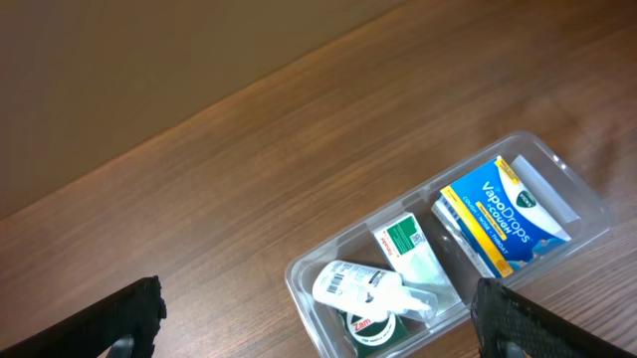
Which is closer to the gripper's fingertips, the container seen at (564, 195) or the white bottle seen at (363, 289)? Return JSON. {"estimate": "white bottle"}
